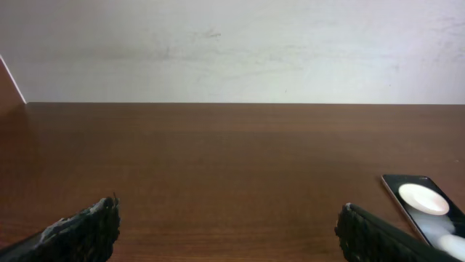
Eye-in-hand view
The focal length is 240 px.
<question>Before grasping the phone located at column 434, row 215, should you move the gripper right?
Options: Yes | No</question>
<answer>Yes</answer>
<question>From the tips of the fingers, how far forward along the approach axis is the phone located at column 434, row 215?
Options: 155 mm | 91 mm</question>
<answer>155 mm</answer>
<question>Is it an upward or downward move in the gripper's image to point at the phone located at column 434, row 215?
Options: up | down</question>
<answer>down</answer>
